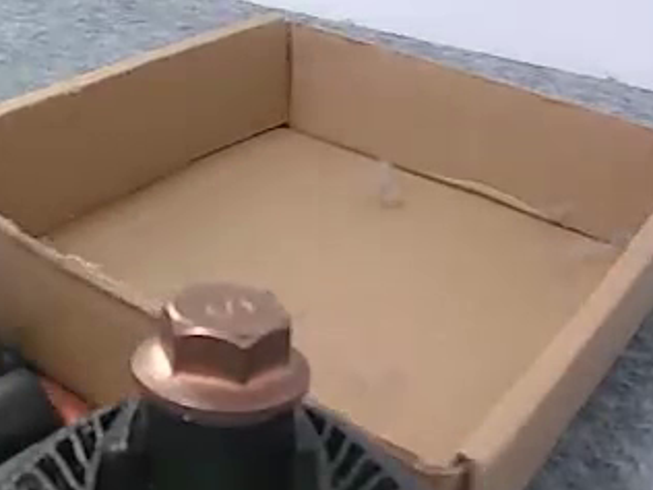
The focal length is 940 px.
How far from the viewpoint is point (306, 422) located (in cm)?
12.0

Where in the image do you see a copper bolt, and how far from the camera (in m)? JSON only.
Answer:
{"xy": [222, 348], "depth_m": 0.110}

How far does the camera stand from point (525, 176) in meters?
0.342

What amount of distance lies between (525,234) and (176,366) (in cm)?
23.9

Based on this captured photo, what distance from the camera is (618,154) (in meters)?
0.321

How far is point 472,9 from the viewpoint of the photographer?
462mm

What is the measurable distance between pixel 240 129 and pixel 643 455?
19.3 centimetres

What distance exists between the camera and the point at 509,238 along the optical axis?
1.089 ft

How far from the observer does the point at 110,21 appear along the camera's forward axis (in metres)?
0.470

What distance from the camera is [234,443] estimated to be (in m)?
0.111

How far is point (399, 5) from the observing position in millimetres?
476

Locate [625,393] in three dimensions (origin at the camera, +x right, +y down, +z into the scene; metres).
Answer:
(0.079, 0.039, 0.259)

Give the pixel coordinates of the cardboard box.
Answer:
(213, 127)

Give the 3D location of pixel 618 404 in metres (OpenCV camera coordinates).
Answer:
(0.076, 0.042, 0.256)
